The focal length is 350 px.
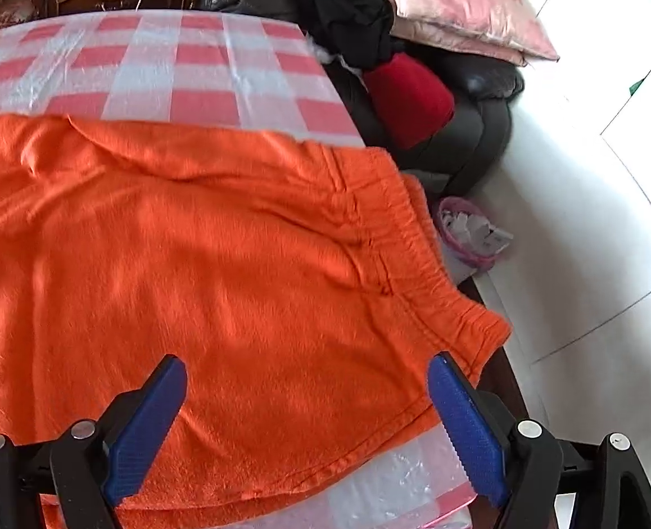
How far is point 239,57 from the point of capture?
321 millimetres

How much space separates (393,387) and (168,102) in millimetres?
266

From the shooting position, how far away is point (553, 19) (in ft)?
2.187

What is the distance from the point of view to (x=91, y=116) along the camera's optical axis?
0.208 m

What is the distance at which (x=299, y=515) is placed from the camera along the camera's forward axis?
0.128 m

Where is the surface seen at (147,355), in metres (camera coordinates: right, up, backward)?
(-0.075, -0.038, -0.129)

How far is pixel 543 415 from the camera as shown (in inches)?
34.60

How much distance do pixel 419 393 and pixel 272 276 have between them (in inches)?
3.65

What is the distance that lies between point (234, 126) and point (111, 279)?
0.537 ft

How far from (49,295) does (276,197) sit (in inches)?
5.16

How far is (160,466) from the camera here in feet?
0.354

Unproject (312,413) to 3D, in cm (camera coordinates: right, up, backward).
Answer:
(-0.5, -6.4, -14.0)

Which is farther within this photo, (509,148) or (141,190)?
(509,148)

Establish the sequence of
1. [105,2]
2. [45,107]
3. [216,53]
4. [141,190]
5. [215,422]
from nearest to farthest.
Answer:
[215,422] → [141,190] → [45,107] → [216,53] → [105,2]

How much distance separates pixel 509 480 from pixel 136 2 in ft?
3.859

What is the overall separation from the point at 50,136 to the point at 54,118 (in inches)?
0.61

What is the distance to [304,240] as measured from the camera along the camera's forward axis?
0.180 meters

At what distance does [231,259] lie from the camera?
6.39 inches

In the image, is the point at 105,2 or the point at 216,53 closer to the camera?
the point at 216,53

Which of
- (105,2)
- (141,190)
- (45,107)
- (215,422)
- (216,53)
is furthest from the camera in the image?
(105,2)

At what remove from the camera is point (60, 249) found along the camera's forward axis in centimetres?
13.2

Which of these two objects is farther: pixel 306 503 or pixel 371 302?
pixel 371 302

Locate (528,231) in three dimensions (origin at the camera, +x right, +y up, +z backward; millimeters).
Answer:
(621, 102, -926)
